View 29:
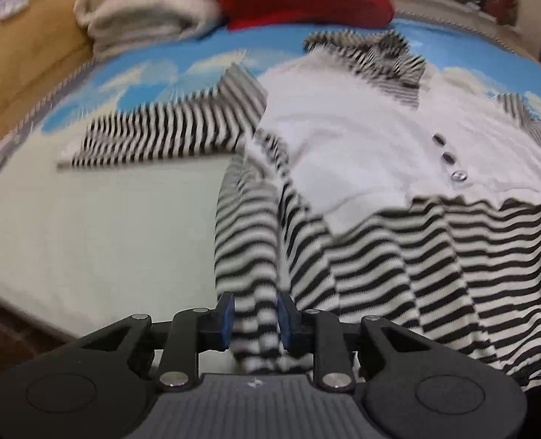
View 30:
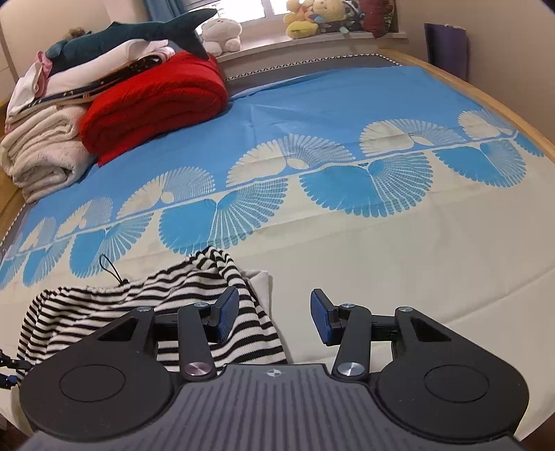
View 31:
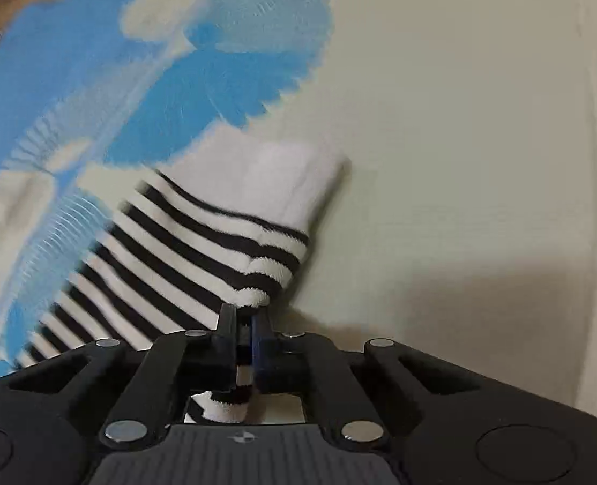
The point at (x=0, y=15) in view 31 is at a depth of 70.2 centimeters.
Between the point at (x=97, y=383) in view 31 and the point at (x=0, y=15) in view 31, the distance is 113.6 centimeters.
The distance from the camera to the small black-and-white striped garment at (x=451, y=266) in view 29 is 20.9 centimeters.
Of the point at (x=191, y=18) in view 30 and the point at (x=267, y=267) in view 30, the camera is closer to the point at (x=267, y=267) in view 30.
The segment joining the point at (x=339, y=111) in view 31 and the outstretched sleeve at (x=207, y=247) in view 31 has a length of 11.6 centimeters.
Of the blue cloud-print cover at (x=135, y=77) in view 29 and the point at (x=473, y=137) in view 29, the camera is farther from the blue cloud-print cover at (x=135, y=77) in view 29.
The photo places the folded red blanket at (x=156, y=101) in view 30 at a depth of 71.7 centimeters.
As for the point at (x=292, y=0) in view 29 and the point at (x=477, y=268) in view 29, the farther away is the point at (x=292, y=0) in view 29.
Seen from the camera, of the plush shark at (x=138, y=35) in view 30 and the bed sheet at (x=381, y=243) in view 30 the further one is the plush shark.
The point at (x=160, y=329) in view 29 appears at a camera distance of 8.7 centimeters.
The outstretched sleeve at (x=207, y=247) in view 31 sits 20.8 centimeters from the camera.
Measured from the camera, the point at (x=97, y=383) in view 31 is 6.9 centimeters away.
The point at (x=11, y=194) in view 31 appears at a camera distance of 31.5 centimeters.
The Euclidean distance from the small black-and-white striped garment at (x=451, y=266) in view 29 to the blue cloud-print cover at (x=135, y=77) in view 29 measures 78.9 centimeters.
